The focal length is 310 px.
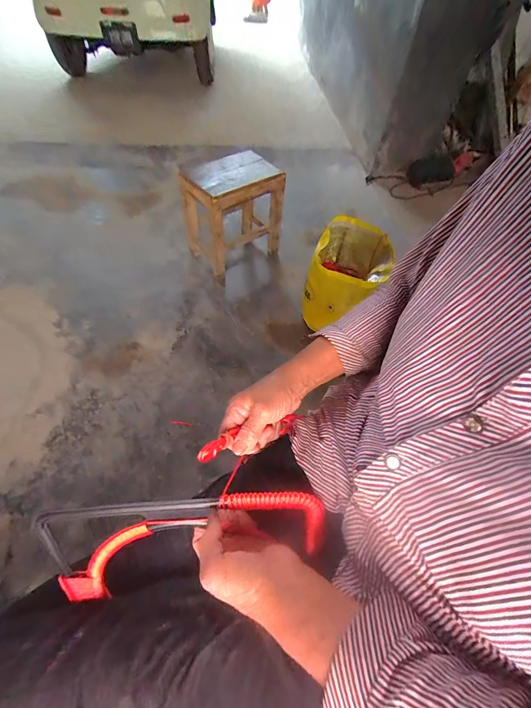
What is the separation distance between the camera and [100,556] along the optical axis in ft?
1.22

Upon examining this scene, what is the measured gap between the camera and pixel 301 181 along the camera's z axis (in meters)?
1.48

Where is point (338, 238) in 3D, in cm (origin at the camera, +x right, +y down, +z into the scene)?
(22.0, -34.8, 92.7)

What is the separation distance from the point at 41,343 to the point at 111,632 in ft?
2.94

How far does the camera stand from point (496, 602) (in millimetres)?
225

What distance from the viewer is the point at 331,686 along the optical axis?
231 millimetres

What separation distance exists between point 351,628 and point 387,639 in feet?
0.09

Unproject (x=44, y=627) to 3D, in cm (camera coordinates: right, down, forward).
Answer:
(-27.6, 34.2, 38.6)

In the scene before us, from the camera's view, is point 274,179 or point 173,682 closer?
point 173,682

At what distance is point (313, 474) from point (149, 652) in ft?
0.81

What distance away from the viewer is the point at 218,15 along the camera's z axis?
5.900 ft

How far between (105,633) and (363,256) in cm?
97.3

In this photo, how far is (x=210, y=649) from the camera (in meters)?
0.31

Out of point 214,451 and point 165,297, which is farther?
point 165,297

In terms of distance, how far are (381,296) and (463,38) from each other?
1380mm

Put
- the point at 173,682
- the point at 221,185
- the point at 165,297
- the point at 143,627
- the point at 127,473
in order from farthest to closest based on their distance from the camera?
the point at 165,297 → the point at 221,185 → the point at 127,473 → the point at 143,627 → the point at 173,682

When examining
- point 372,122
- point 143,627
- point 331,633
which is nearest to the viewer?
point 331,633

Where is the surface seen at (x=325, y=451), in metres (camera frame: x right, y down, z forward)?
(0.073, 0.117, 0.373)

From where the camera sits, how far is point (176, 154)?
145.6 centimetres

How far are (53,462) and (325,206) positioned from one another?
134.5 centimetres

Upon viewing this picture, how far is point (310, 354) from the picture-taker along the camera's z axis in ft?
1.34

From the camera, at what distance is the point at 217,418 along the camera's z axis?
80.5cm

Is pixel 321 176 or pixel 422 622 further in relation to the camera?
pixel 321 176
